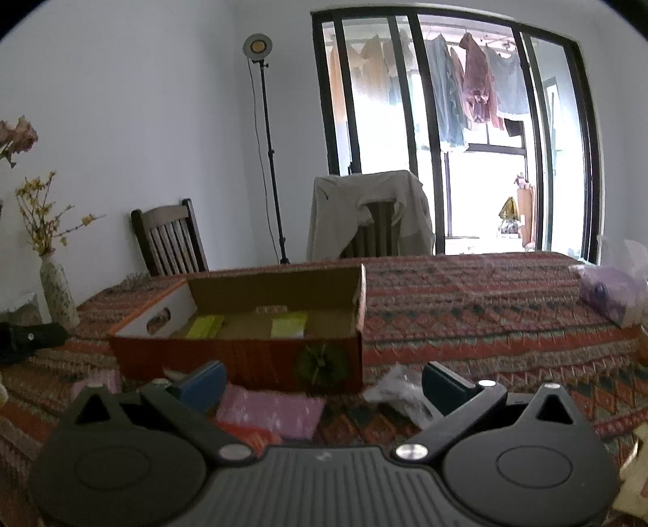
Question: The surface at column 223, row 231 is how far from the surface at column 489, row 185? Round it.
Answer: Somewhere around 322 cm.

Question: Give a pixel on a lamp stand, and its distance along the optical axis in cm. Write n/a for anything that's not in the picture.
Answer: column 271, row 153, 168 cm

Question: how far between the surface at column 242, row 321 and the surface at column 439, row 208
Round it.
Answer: ~188 cm

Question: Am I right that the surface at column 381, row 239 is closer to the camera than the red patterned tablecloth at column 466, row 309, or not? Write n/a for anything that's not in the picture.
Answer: no

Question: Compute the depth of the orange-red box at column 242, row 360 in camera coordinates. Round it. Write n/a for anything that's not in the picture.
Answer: 29 cm.

